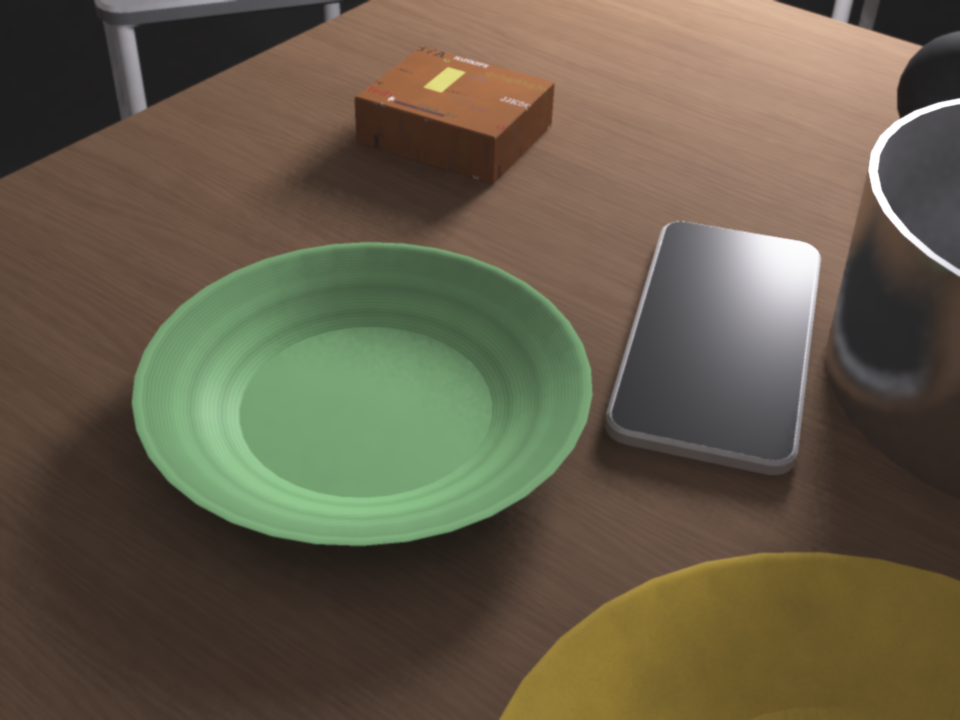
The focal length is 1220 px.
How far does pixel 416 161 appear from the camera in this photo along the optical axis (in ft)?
2.158

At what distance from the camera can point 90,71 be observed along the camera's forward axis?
8.147 feet

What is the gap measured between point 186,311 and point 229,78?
0.253m

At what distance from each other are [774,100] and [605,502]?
35.0 centimetres

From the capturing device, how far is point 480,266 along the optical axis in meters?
0.549

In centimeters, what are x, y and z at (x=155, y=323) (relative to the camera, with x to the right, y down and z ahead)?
(-14.5, -1.6, 54.6)

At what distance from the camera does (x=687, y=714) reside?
39.0cm

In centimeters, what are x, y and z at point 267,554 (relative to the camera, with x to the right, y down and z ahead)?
(-7.8, 7.1, 44.6)

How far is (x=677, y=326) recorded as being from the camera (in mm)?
541

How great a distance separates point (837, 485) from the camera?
1.576ft

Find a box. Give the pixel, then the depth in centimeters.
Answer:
(454,113), 64.1 centimeters

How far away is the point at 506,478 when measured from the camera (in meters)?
0.456

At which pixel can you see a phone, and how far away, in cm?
(719, 349), 53.0 cm

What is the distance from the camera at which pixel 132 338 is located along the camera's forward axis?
0.538 m

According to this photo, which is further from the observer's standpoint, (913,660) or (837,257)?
(837,257)

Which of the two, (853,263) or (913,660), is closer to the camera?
(913,660)

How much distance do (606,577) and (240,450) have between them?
0.151 meters

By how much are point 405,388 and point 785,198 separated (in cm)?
25.0

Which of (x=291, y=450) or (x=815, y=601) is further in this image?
(x=291, y=450)
